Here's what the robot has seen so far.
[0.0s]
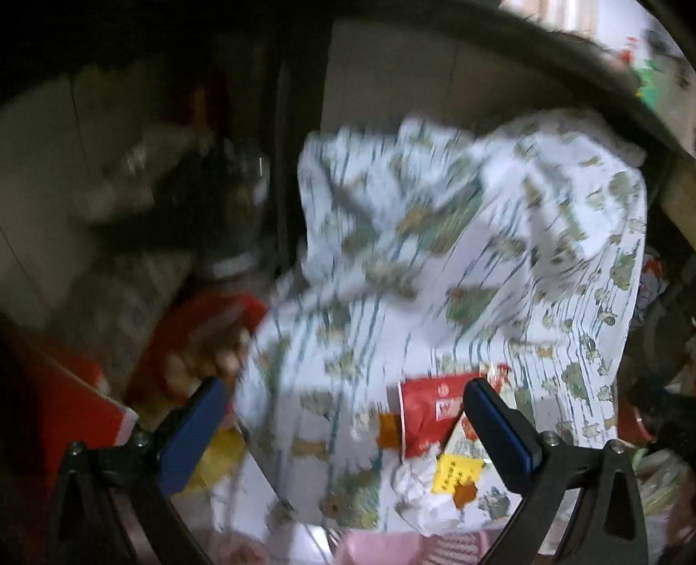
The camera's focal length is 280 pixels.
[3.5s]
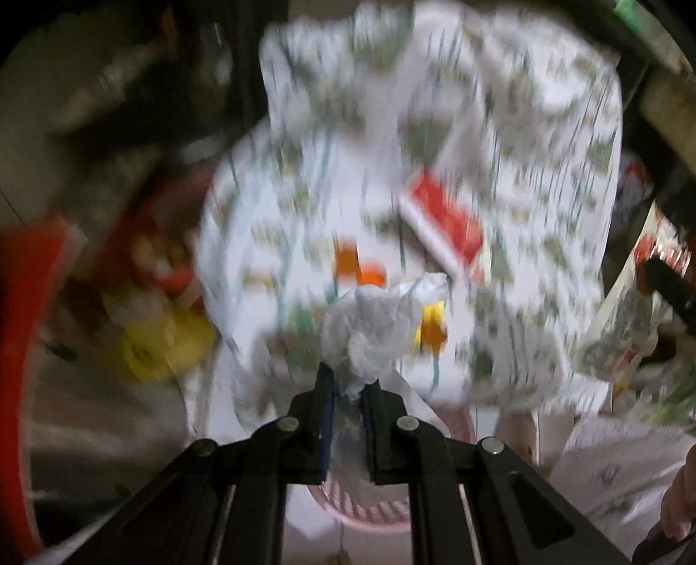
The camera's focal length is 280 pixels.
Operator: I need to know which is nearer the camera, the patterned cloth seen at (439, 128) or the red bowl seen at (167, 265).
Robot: the patterned cloth
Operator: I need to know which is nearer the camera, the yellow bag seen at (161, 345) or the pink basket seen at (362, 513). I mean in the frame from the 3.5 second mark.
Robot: the pink basket
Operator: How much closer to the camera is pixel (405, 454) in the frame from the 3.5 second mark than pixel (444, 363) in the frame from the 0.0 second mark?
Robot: 294 millimeters
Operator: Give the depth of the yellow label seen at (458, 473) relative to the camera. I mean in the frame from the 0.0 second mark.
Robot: 235 millimeters
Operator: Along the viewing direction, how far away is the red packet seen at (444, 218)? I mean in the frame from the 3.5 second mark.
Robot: 277 millimeters
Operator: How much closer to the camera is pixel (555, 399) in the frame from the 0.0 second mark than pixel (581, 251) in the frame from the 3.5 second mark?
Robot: 51 millimeters
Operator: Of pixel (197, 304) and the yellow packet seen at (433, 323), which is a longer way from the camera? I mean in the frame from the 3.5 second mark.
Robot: pixel (197, 304)
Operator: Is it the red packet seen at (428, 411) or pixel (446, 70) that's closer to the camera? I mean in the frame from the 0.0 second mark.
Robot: the red packet seen at (428, 411)
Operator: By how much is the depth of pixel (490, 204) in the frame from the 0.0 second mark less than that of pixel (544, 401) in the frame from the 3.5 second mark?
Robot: 62 millimeters
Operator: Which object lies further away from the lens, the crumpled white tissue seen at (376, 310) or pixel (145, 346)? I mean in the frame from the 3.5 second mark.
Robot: pixel (145, 346)
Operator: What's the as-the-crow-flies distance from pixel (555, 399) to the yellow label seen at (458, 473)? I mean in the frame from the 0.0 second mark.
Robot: 227 millimeters
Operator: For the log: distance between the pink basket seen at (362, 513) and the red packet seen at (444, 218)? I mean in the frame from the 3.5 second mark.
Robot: 396 millimeters
